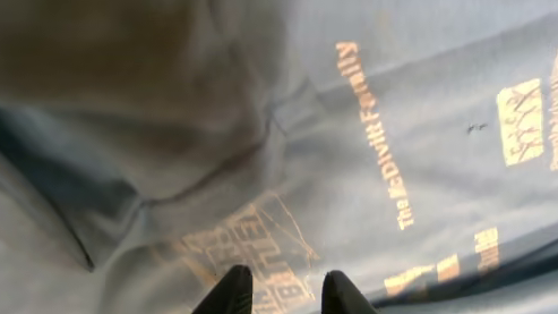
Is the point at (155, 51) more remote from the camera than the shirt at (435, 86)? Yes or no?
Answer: No.
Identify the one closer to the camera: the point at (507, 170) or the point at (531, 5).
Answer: The point at (531, 5).
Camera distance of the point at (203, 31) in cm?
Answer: About 11.6 centimetres.
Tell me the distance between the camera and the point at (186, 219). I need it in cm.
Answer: About 15.5 centimetres.
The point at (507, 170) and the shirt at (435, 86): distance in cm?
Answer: About 6.2 centimetres.
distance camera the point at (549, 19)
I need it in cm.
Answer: About 13.0 centimetres.
